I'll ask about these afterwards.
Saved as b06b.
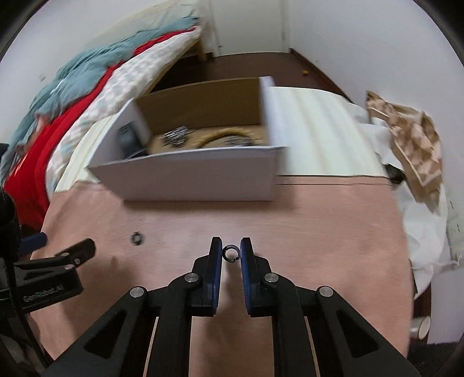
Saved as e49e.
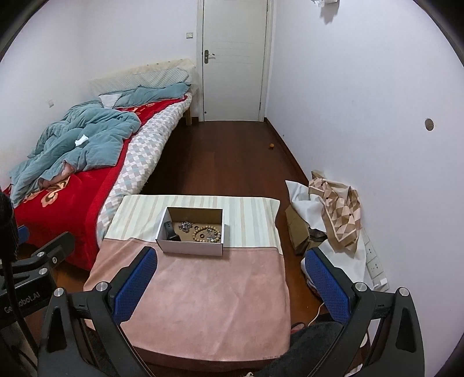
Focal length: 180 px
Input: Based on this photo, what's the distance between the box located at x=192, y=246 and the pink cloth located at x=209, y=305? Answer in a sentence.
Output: Going straight from the box located at x=192, y=246 to the pink cloth located at x=209, y=305 covers 6.4 in.
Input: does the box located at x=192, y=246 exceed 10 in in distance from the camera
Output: yes
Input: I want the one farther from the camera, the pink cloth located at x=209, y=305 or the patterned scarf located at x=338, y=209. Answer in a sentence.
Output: Of the pink cloth located at x=209, y=305 and the patterned scarf located at x=338, y=209, the one with the larger depth is the patterned scarf.
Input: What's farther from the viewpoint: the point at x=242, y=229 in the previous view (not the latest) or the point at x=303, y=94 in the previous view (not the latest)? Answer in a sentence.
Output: Comparing the point at x=242, y=229 in the previous view (not the latest) with the point at x=303, y=94 in the previous view (not the latest), the object at greater depth is the point at x=303, y=94 in the previous view (not the latest).
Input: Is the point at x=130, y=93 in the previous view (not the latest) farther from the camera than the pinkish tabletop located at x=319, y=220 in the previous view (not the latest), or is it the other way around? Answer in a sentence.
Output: Seen from the camera, of the point at x=130, y=93 in the previous view (not the latest) and the pinkish tabletop located at x=319, y=220 in the previous view (not the latest) the further one is the point at x=130, y=93 in the previous view (not the latest).
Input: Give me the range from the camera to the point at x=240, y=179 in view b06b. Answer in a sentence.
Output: The z-distance from the camera to the point at x=240, y=179 in view b06b is 5.7 in.
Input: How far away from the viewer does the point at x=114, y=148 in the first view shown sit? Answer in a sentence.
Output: The camera depth at the point at x=114, y=148 in the first view shown is 6.9 in.
